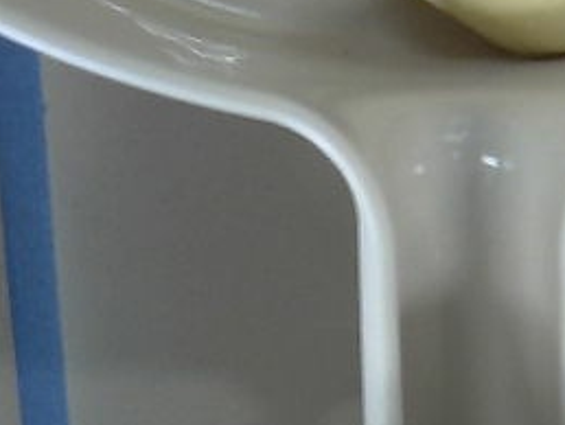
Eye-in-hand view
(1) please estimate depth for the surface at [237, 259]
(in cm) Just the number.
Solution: 21.5
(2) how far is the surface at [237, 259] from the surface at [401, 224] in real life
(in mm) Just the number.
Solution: 79
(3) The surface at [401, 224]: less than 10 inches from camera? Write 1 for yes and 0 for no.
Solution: 1
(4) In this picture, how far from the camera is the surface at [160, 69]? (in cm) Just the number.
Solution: 14.4
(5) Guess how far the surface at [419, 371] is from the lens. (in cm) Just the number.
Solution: 13.9
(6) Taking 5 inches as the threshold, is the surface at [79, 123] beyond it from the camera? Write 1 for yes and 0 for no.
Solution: 1
